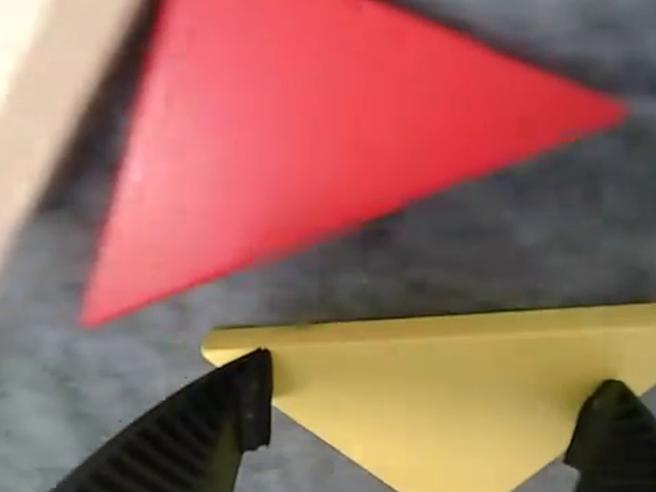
- Distance of the surface at [562, 11] from the lens (cm)? Digits only.
= 9.7
- Quick one: depth of the red triangle at [324, 133] (cm)? Digits only.
= 10.0
- How far from the camera would you say the yellow triangle at [462, 407] is (cm)? Digits only.
= 12.5
- what depth is the surface at [217, 451] at
Answer in cm. Digits only.
= 9.6
- What is the distance between the camera and the surface at [178, 78] (cm)? Digits only.
= 9.6
- The surface at [612, 189] and the surface at [513, 454]: which one is nearer to the camera?
= surface at [612, 189]
